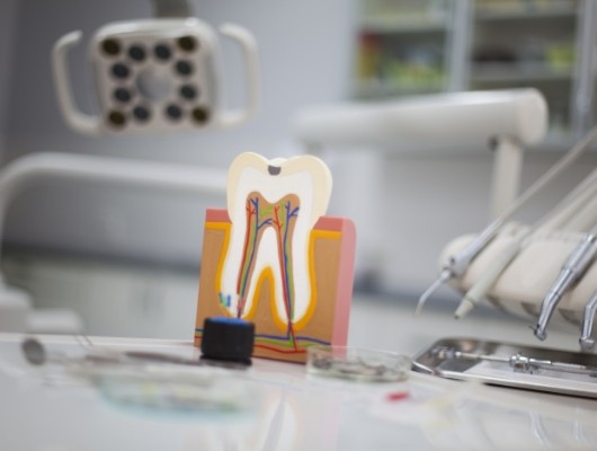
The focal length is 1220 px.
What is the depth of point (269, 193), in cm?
96.9
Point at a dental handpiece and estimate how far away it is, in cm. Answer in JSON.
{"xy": [461, 262], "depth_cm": 107.4}
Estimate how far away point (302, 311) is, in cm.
93.5
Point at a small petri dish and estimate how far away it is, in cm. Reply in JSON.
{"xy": [357, 364], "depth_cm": 88.0}
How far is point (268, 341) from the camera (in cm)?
94.6
